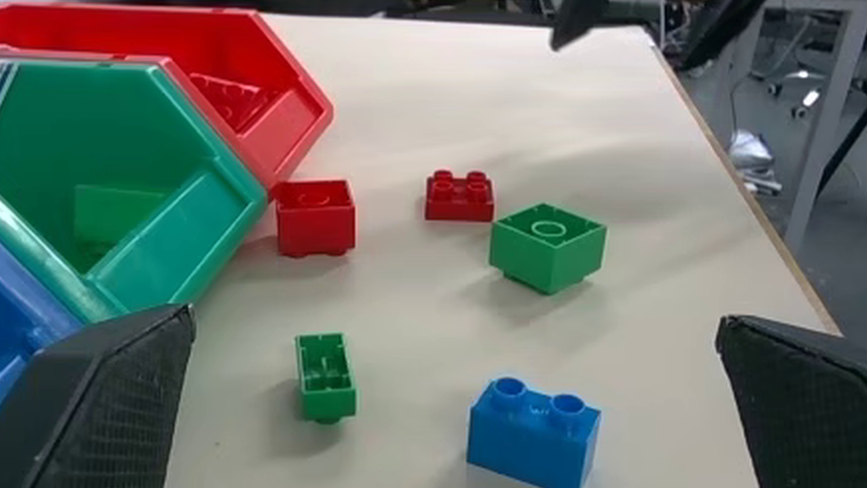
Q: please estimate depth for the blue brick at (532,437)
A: It's 8.3in away.
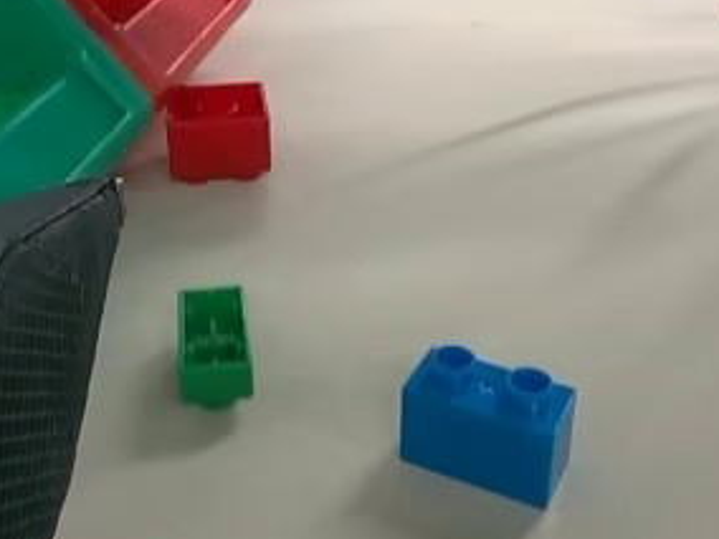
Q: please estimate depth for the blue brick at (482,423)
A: It's 7.9in away.
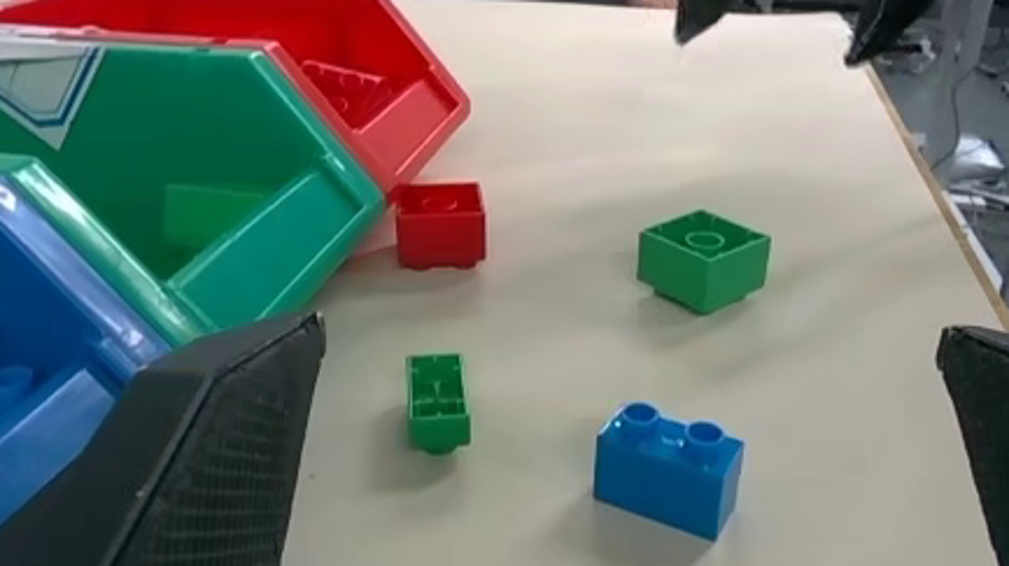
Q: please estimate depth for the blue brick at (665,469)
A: It's 8.6in away.
